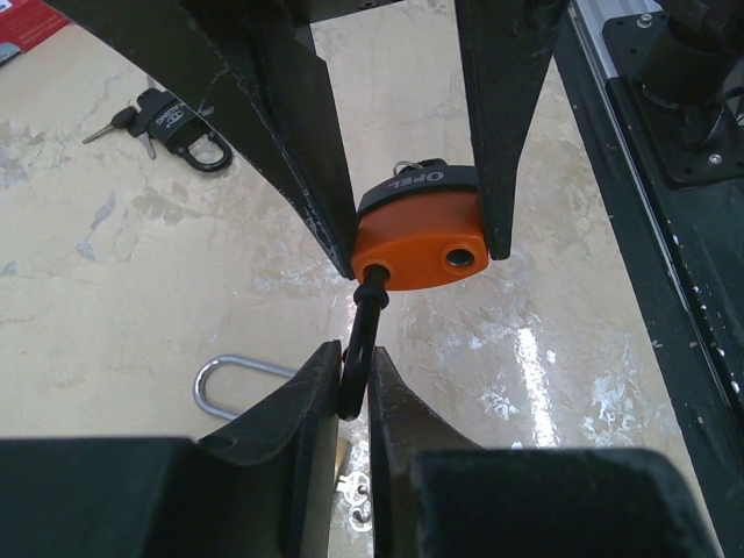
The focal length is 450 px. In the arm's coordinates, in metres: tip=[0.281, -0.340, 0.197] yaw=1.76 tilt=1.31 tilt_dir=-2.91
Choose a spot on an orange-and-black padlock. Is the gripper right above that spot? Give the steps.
Orange-and-black padlock: pixel (420, 220)
Going straight down, the gripper lands at: (354, 357)
Offset right in the image: about 0.024 m
Offset up in the image: about 0.035 m
Image right, in the arm's axes = (cos(yaw), sin(yaw)) = (cos(1.76), sin(1.76)) = (-0.188, 0.982)
Image up, in the arm's axes = (-sin(yaw), cos(yaw)) = (-0.982, -0.188)
Move = offset right * image right + offset up * image up = 0.024 * (-0.188, 0.982) + 0.035 * (-0.982, -0.188) = (-0.039, 0.017) m
Target = tip + move = (0.281, -0.340) + (-0.039, 0.017) = (0.242, -0.323) m
Length of the move = sqrt((-0.039)^2 + 0.017^2) = 0.043 m
Lined up (within 0.02 m)? 0.043 >= 0.02, so no
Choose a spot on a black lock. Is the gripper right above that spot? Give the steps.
Black lock: pixel (164, 119)
Going straight down, the gripper lands at: (354, 357)
Offset right in the image: about -0.218 m
Offset up in the image: about 0.287 m
Image right, in the arm's axes = (cos(yaw), sin(yaw)) = (cos(1.76), sin(1.76)) = (-0.188, 0.982)
Image up, in the arm's axes = (-sin(yaw), cos(yaw)) = (-0.982, -0.188)
Move = offset right * image right + offset up * image up = -0.218 * (-0.188, 0.982) + 0.287 * (-0.982, -0.188) = (-0.241, -0.268) m
Target = tip + move = (0.281, -0.340) + (-0.241, -0.268) = (0.040, -0.608) m
Length of the move = sqrt((-0.241)^2 + (-0.268)^2) = 0.360 m
Lined up (within 0.02 m)? 0.360 >= 0.02, so no
